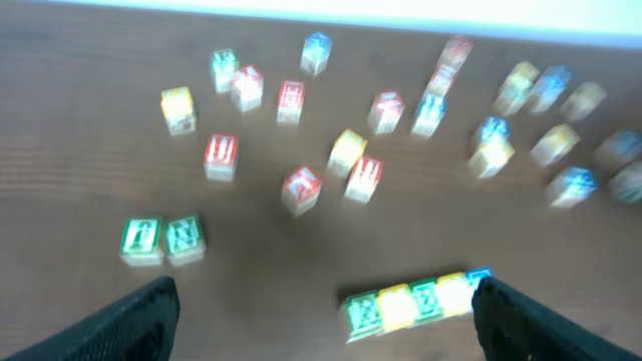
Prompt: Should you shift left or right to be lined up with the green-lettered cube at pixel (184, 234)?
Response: left

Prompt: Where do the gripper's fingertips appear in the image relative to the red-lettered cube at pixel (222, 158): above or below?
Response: below

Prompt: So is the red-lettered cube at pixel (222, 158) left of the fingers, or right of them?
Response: left

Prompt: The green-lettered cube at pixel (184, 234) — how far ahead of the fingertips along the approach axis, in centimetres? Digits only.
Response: 17.7

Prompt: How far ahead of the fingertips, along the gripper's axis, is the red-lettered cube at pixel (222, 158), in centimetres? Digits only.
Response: 25.2

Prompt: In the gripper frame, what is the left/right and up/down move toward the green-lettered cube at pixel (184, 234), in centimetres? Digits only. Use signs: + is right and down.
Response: -12.8, 10.4

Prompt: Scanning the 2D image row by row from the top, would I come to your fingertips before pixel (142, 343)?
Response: yes

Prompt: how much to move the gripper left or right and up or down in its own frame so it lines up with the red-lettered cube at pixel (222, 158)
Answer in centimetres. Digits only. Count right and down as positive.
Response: -10.8, 6.0

